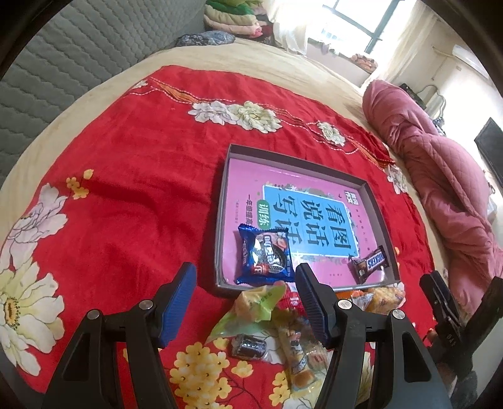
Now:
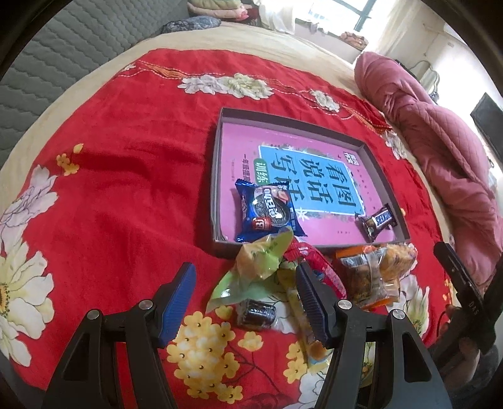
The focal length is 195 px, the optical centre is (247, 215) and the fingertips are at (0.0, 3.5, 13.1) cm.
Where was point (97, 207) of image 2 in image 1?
[106, 236]
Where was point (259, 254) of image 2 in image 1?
[255, 304]
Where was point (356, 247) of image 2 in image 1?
[345, 292]
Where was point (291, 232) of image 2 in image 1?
[285, 288]
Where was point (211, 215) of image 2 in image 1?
[215, 262]
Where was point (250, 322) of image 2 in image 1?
[243, 354]
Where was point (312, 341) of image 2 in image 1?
[297, 371]
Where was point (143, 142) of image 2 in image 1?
[151, 176]
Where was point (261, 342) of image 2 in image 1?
[251, 370]
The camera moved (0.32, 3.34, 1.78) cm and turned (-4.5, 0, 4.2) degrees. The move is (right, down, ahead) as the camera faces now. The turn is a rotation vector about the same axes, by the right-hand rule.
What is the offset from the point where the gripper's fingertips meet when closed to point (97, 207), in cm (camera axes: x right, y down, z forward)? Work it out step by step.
Match in image 1: (106, 236)
Lens distortion: too large to triangulate
Estimated depth ≈ 17.0 cm
Right of the camera ≈ -16.8 cm
Down from the camera ≈ -1.0 cm
Offset = (right, down, depth) − fingertips = (-16.8, -1.0, 17.0) − (0.0, 3.5, 13.1) = (-16.8, -4.5, 3.9) cm
Between the fingers? no
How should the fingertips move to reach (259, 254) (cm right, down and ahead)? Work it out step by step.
Match in image 1: (255, 304)
Lens distortion: too large to triangulate
Estimated depth ≈ 13.6 cm
Right of the camera = (x − centre x) × depth ÷ focal length = (259 − 247) × 13.6 ÷ 195 = 0.8 cm
Down from the camera = (y − centre y) × depth ÷ focal length = (254 − 215) × 13.6 ÷ 195 = 2.7 cm
Offset = (right, down, depth) − fingertips = (0.8, 2.7, 13.6) − (0.0, 3.5, 13.1) = (0.8, -0.8, 0.5) cm
Between the fingers? maybe
